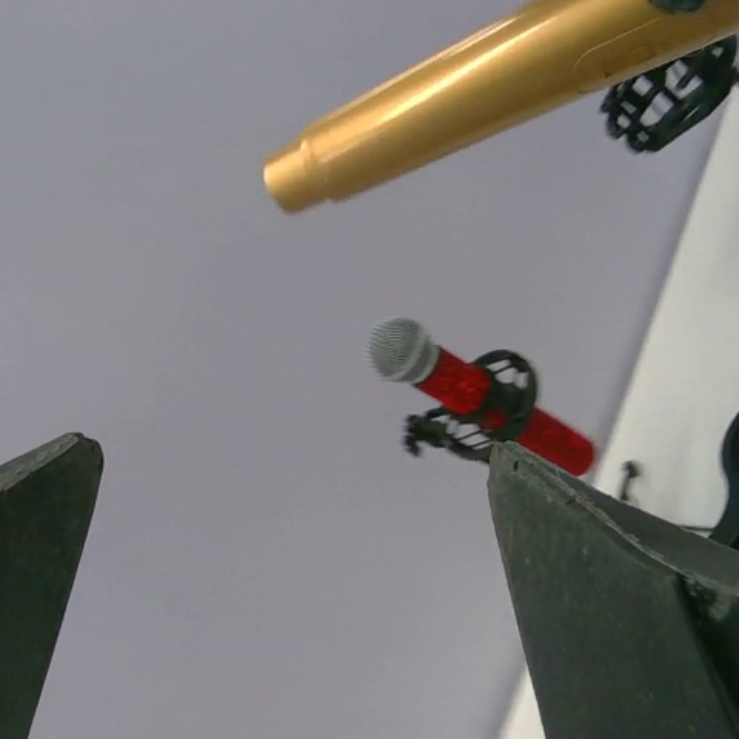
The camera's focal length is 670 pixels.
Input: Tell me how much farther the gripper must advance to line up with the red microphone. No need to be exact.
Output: 0.24 metres
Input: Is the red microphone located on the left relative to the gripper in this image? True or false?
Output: false
